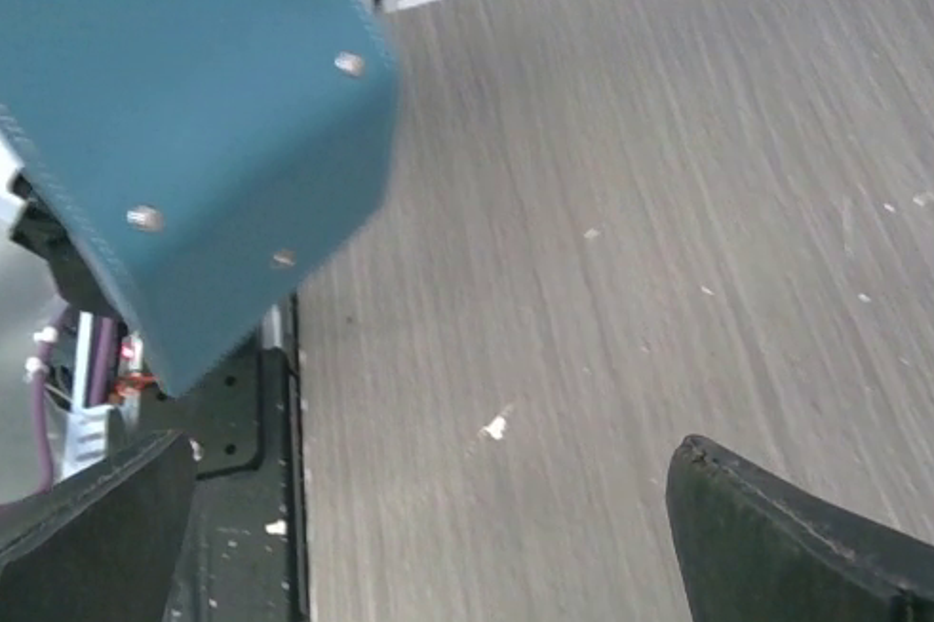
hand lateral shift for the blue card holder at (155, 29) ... left by 6 cm
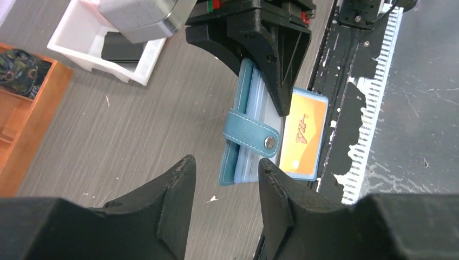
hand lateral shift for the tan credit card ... right by 8 cm
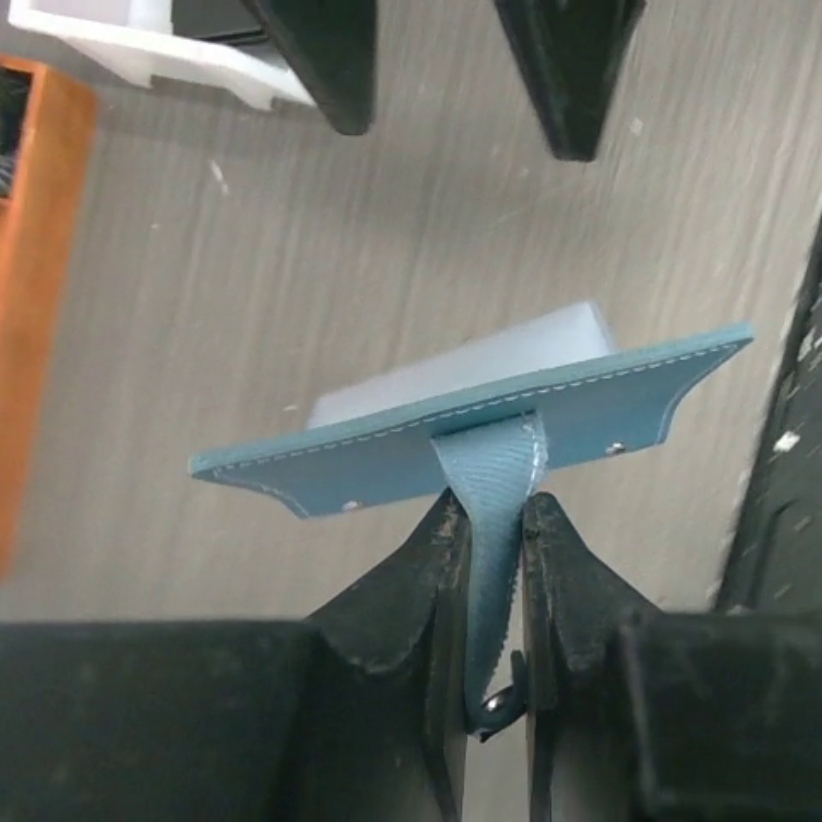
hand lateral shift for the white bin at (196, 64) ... left by 17 cm
